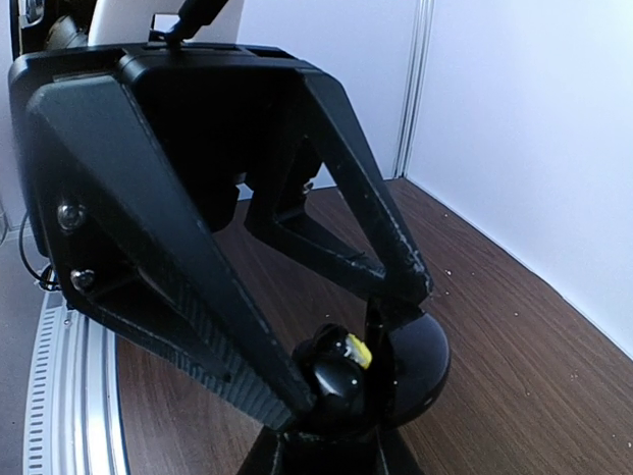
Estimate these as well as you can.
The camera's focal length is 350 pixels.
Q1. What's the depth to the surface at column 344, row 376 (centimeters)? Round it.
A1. 6 cm

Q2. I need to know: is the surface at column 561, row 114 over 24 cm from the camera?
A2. Yes

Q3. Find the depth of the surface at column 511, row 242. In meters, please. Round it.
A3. 0.65 m

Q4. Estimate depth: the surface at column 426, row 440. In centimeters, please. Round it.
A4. 31 cm

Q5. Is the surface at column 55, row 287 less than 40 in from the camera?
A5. Yes

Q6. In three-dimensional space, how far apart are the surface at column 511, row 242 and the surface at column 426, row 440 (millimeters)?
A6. 487 mm

